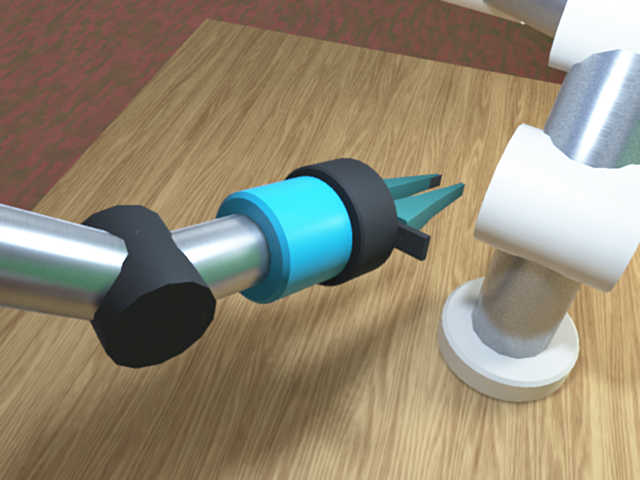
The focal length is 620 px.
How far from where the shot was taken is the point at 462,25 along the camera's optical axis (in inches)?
122.55

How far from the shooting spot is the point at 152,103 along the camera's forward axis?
94.0 cm

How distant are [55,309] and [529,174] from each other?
355 millimetres

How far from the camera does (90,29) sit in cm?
289.2

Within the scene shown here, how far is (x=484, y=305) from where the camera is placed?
1.962 feet

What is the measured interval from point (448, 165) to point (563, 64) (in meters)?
0.368

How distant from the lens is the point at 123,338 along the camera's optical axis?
28.3cm

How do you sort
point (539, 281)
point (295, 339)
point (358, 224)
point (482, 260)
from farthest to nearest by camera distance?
point (482, 260) → point (295, 339) → point (539, 281) → point (358, 224)

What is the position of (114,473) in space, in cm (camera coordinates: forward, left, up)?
(54.4, 17.9, -20.4)

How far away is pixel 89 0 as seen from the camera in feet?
10.151

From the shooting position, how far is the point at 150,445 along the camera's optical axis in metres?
0.563

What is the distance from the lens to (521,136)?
498 mm

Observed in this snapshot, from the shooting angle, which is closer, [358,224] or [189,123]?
[358,224]

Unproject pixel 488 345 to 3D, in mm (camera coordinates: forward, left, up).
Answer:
(614, -166, -104)

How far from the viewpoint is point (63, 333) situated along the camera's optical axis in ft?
2.109

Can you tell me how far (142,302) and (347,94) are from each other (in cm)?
76.5

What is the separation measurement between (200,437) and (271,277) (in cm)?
28.6

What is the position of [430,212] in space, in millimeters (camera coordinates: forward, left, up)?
(446, -79, 20)

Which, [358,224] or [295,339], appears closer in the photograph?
[358,224]

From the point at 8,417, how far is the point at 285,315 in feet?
0.923

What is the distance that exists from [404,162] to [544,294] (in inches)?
14.76

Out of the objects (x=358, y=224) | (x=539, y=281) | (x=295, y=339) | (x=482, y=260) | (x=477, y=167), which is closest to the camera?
(x=358, y=224)
